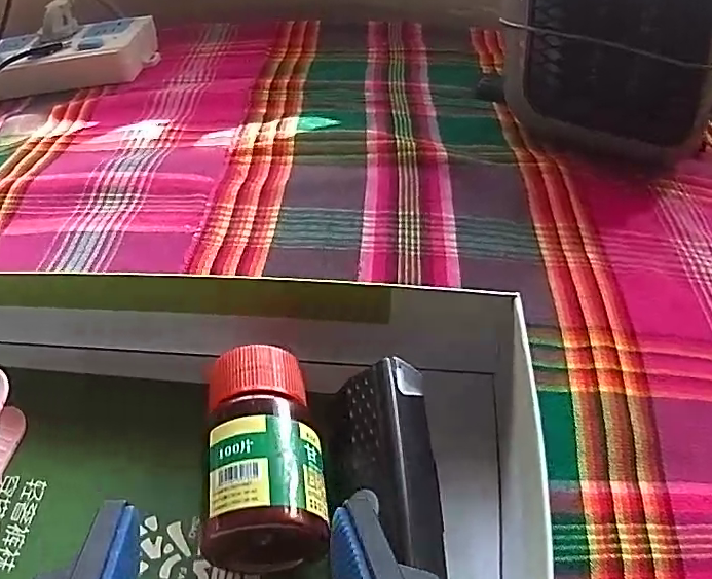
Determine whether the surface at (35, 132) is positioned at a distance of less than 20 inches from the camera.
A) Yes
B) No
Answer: A)
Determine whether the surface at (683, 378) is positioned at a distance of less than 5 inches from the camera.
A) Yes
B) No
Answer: B)
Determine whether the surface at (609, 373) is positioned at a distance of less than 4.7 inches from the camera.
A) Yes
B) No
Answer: B)
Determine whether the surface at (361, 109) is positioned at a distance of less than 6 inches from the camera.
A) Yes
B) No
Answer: B)
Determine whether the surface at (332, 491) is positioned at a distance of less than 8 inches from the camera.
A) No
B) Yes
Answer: B)
